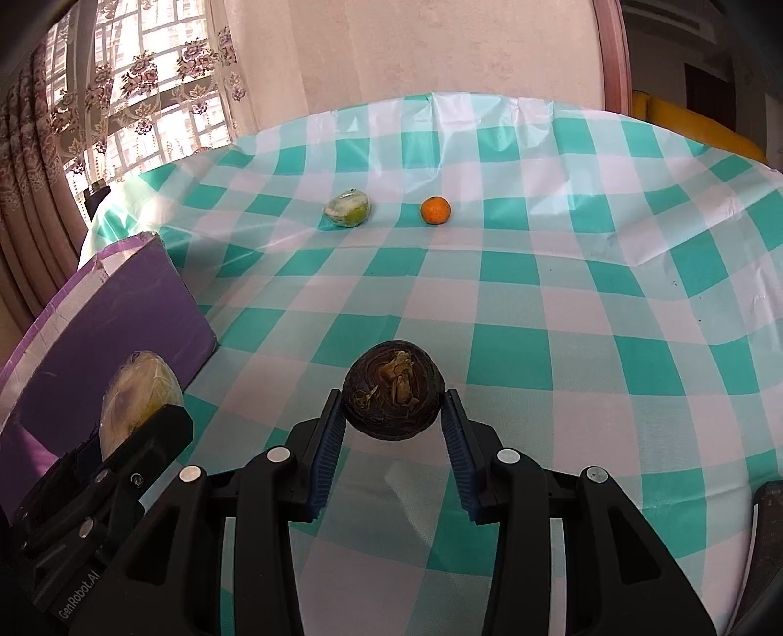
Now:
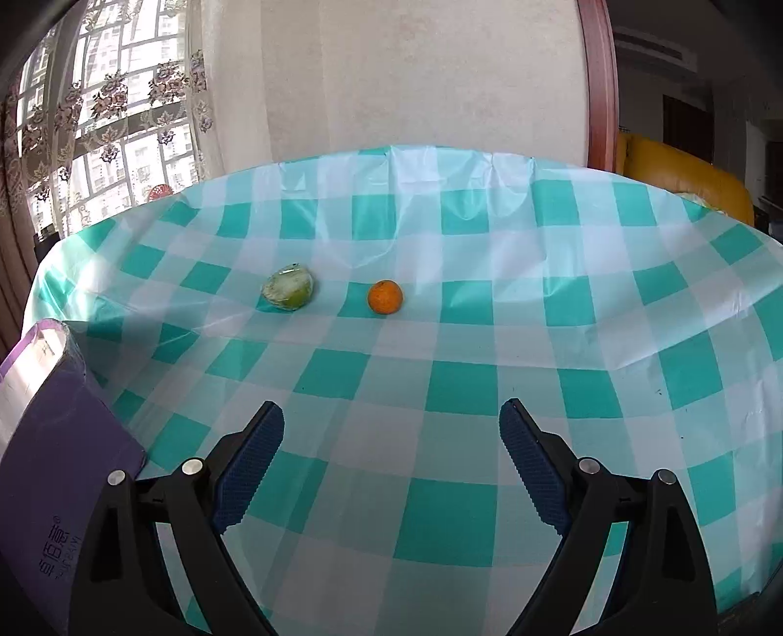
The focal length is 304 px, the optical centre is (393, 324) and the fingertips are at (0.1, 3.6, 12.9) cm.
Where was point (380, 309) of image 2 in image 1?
[432, 219]
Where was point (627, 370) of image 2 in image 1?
[645, 266]
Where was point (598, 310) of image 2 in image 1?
[616, 222]
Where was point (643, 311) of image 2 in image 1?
[654, 219]
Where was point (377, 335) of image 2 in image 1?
[431, 237]
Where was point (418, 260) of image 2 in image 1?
[461, 183]
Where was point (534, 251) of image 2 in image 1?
[558, 173]
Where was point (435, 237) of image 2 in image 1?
[474, 164]
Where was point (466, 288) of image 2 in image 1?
[503, 204]
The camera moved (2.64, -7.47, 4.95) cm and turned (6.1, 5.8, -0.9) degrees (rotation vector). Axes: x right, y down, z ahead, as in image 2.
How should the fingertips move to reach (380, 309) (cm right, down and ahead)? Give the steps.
Same point in image 1: (432, 219)
Lens distortion: too large to triangulate
Depth ~ 32.0 cm
Right of the camera = (x - centre x) * depth / focal length = (380 - 393) * 32.0 / 304 = -1.4 cm
Down from the camera = (y - centre y) * depth / focal length = (309 - 324) * 32.0 / 304 = -1.6 cm
Offset = (right, down, depth) - fingertips = (-1.4, -1.6, 32.0) - (0.1, 3.6, 12.9) = (-1.5, -5.2, 19.1) cm
Is that point where the fingertips would close? no
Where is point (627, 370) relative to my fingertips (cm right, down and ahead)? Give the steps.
Same point in image 1: (645, 266)
Lens distortion: too large to triangulate
Depth ~ 21.8 cm
Right of the camera ~ 21.8 cm
Down from the camera ~ 4.3 cm
Offset = (right, down, depth) - fingertips = (21.8, 4.3, 21.8) - (0.1, 3.6, 12.9) = (21.7, 0.7, 8.9) cm
Is that point where the fingertips would close? no
